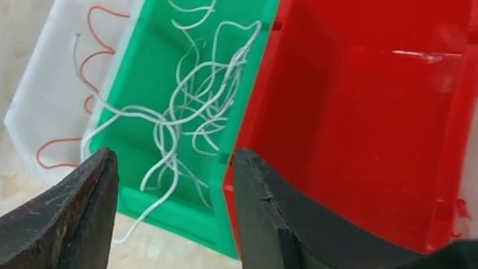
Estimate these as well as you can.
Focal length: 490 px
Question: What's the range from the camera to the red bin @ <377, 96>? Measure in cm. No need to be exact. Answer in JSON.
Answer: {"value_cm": 33}

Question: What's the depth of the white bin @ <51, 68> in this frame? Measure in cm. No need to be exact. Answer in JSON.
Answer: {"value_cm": 46}

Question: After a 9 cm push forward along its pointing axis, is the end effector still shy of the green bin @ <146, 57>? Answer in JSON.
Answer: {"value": true}

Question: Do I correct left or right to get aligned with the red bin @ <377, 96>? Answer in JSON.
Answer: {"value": "right"}

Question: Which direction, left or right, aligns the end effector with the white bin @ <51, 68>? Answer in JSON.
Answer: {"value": "left"}

